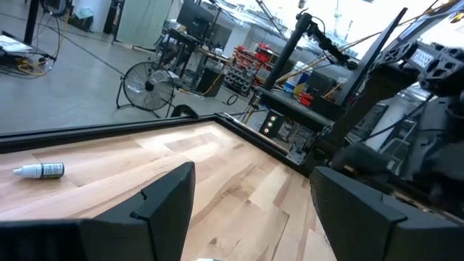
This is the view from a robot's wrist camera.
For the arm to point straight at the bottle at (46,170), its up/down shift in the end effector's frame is 92 mm down.
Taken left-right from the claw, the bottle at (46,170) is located 251 mm to the left.
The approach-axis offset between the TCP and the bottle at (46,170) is 165 mm.
